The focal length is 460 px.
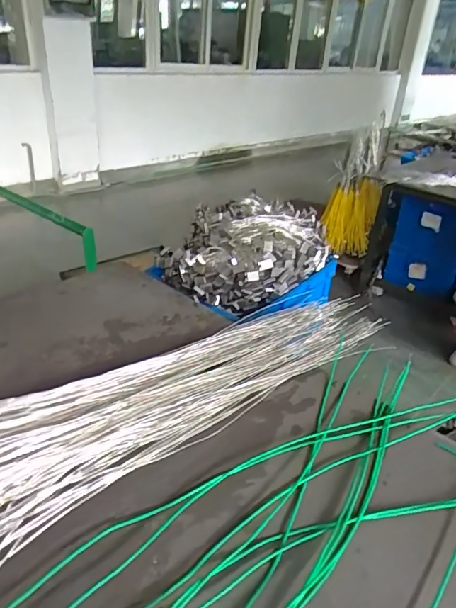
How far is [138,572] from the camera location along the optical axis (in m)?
0.620

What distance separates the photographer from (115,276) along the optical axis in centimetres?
137.4

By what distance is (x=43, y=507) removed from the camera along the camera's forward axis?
632mm

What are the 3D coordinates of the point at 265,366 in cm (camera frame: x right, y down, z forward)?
(8.0, 13.3, 98.9)

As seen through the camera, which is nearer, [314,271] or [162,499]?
[162,499]

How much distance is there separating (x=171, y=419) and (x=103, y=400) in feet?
0.445

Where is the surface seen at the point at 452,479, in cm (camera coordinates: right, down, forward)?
(37.8, 29.5, 77.6)

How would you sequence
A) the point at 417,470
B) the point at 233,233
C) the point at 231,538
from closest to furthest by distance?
the point at 231,538
the point at 417,470
the point at 233,233

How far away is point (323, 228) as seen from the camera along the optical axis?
4.914 feet

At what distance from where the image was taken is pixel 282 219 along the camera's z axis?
4.914ft

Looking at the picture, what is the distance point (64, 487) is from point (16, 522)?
7.1 centimetres

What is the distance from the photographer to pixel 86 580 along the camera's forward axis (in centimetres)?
60.8

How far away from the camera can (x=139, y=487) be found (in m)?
0.702

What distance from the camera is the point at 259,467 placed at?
0.774 m

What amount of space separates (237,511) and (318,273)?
0.959 meters

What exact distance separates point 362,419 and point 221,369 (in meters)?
0.291

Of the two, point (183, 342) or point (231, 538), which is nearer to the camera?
point (231, 538)

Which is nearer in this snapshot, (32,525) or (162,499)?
(32,525)

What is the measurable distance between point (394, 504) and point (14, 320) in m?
0.923

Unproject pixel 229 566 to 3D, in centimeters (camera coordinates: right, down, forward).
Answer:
(0.2, 35.5, 62.4)

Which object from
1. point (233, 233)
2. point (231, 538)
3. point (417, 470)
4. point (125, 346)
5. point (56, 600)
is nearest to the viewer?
point (56, 600)

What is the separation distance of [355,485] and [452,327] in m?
2.003

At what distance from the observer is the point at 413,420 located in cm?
88.4
